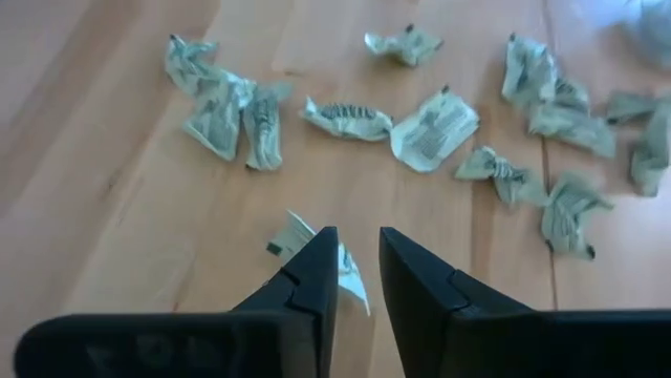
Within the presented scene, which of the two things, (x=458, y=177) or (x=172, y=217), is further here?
(x=458, y=177)

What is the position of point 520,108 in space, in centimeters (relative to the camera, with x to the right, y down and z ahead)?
(12.0, -5.0, 21.8)

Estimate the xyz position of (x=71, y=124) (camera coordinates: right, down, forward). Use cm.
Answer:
(-13.9, -3.3, 17.9)

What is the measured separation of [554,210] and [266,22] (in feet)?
0.68

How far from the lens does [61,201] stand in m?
0.16

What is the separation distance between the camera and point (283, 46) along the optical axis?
21.8 centimetres

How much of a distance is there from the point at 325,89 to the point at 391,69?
4.7 cm

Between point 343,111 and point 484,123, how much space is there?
90mm

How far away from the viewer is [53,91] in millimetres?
186

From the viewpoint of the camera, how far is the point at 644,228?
193mm

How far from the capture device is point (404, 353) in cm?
8.6

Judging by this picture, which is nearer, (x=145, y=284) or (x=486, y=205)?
(x=145, y=284)

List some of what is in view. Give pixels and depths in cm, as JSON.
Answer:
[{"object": "tabletop", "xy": [95, 189], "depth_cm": 16.7}]

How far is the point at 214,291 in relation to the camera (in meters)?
0.15

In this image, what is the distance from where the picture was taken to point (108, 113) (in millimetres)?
184

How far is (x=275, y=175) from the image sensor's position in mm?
180

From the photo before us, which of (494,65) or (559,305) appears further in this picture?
(494,65)

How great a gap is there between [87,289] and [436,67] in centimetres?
22.8
